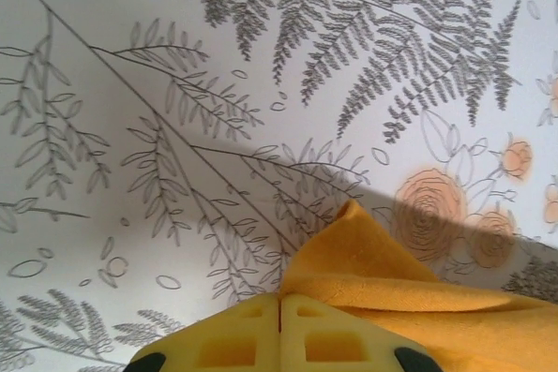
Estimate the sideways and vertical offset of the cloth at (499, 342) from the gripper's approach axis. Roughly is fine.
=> right 8 cm and down 4 cm
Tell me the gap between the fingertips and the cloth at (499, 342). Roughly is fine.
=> 10 cm
